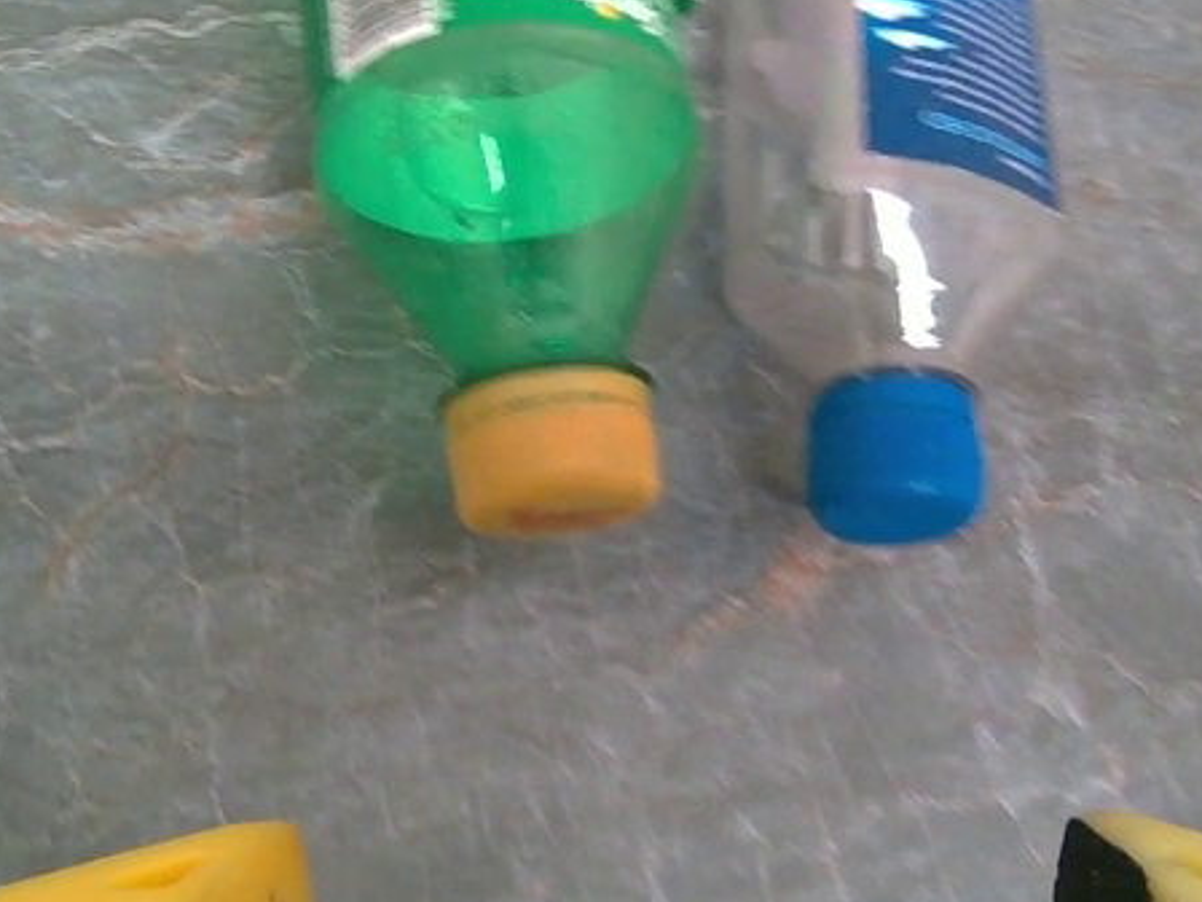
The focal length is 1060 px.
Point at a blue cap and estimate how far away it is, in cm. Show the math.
Position in the image: (897, 446)
Opposite edges: (811, 457), (983, 457)
Size in pixels = 983 − 811 = 172 px
Real size ≈ 2.9 cm
Distance from the camera = focal length × real size / size in pixels = 1060 × 2.9 / 172 = 17.9 cm
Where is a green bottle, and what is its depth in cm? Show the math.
Position in the image: (508, 130)
Opposite edges: (327, 194), (696, 163)
Size in pixels = √((696 − 327)² + (194 − 163)²) = 370 px
Real size ≈ 5.5 cm
Distance from the camera = focal length × real size / size in pixels = 1060 × 5.5 / 370 = 15.8 cm
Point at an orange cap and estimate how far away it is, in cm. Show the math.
Position in the image: (551, 446)
Opposite edges: (449, 464), (654, 440)
Size in pixels = √((654 − 449)² + (464 − 440)²) = 206 px
Real size ≈ 3.0 cm
Distance from the camera = focal length × real size / size in pixels = 1060 × 3.0 / 206 = 15.4 cm
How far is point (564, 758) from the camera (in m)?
0.174
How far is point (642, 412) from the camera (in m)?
0.152
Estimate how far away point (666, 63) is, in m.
0.154
